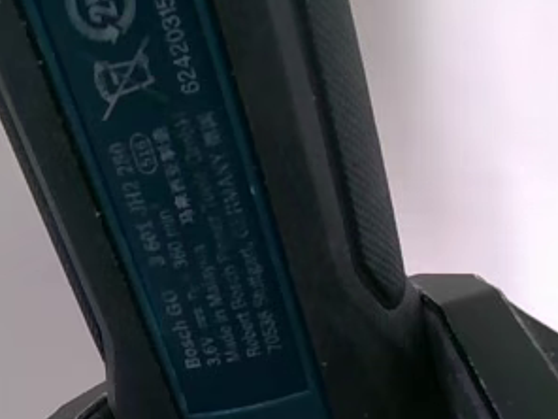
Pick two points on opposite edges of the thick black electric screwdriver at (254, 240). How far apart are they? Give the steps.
Real size: about 3.1 cm
Endpoints: (72, 283), (392, 208)
Size in pixels = sqrt((392 - 72)^2 + (283 - 208)^2) = 329 px
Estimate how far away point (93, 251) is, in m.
0.066
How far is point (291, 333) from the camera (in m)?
0.067
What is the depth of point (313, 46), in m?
0.061
